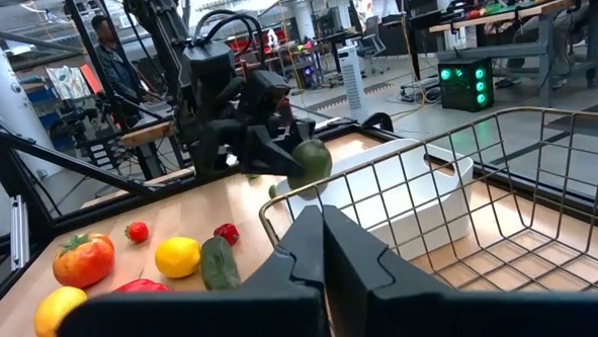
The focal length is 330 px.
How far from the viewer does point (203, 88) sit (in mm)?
415

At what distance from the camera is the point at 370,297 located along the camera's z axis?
58 millimetres

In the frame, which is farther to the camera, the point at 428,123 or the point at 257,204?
the point at 428,123

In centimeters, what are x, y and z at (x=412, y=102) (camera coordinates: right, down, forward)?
(132.7, -77.3, 389.4)

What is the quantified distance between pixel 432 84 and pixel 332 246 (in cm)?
436.6

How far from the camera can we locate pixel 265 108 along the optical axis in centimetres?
42.0

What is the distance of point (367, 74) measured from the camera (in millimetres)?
5099

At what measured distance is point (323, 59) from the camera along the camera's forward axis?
16.030ft

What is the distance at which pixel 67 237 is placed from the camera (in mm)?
674

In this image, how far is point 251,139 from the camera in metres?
0.37

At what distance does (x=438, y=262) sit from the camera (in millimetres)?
330

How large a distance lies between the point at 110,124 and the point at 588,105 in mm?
3553

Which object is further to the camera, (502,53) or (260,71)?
(502,53)

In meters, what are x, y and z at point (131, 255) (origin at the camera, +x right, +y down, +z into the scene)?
(-0.269, 0.139, 0.519)

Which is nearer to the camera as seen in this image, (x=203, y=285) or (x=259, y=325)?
(x=259, y=325)

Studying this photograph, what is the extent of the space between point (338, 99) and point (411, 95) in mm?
883

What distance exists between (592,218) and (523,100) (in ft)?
10.97

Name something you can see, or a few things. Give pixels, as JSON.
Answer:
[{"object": "person", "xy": [112, 65]}]
